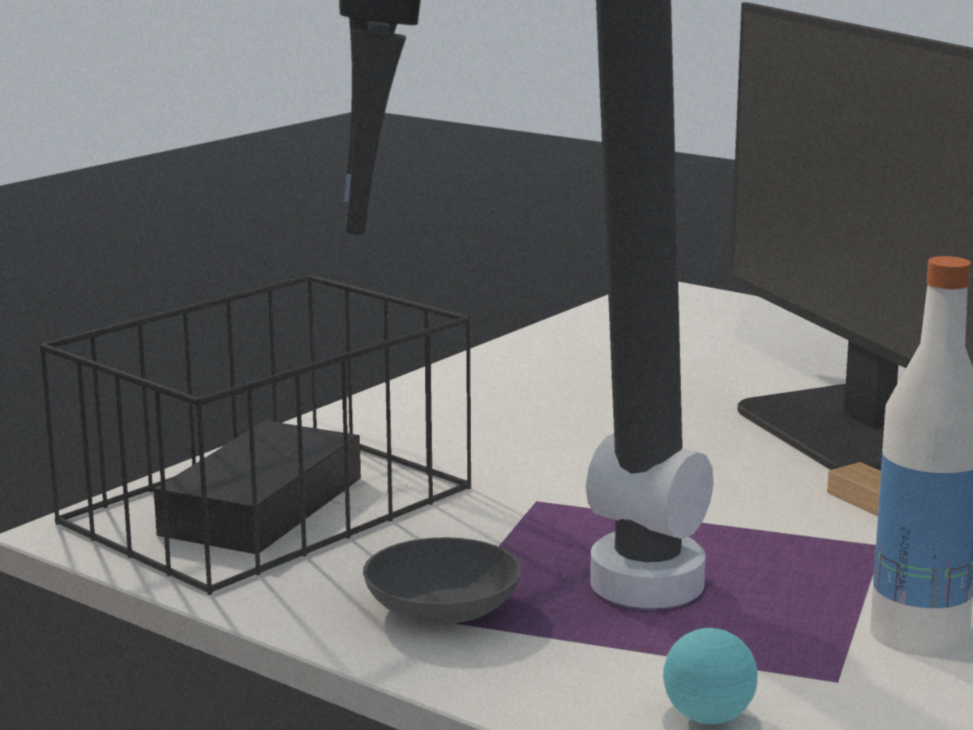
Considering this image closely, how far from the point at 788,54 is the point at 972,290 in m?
0.373

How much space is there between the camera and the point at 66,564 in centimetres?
150.3

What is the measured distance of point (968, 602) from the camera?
134.0cm

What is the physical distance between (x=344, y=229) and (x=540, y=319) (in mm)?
1176

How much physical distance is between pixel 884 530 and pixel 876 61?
553 mm

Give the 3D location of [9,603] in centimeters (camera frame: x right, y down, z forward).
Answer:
(-81.3, 40.7, 298.7)

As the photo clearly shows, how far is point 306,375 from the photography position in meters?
4.160

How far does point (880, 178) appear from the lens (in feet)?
5.597

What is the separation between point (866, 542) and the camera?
154.3cm

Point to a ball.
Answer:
[710,676]

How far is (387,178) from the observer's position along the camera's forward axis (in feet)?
20.609

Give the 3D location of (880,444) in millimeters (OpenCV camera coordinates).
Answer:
(393, 80, 1745)

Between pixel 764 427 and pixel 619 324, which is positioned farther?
pixel 764 427

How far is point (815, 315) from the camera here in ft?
6.060

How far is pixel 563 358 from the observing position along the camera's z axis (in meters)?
2.047

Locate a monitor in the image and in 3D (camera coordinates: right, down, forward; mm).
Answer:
(848, 205), at (364, -160, 1764)

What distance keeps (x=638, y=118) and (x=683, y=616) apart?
403 millimetres

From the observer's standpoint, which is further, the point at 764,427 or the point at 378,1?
the point at 764,427

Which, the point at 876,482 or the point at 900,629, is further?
the point at 876,482
